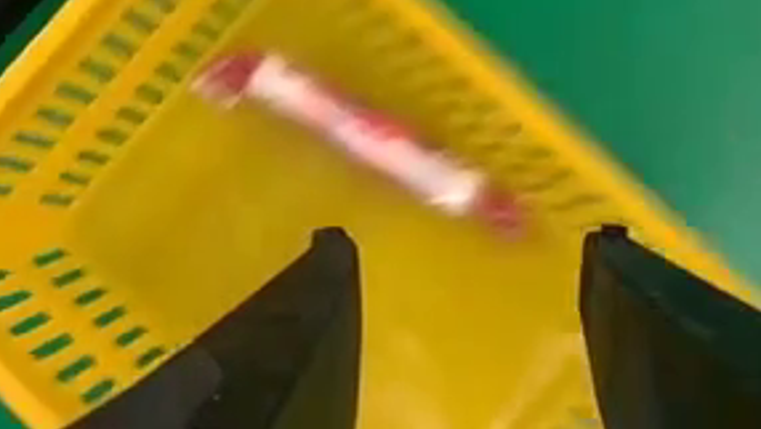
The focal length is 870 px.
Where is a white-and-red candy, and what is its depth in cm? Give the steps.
Location: (333, 131)
Opposite edges: (218, 64), (526, 216)
Apparent size = sqrt((526 - 218)**2 + (216 - 64)**2) = 343 px
Physical size ~ 8.5 cm
Distance = focal length * physical size / apparent size = 870 * 8.5 / 343 = 21.6 cm
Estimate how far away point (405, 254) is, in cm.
21.8
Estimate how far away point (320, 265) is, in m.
0.095
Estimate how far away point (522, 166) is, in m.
0.196
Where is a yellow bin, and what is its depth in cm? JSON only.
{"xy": [150, 243], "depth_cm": 22.2}
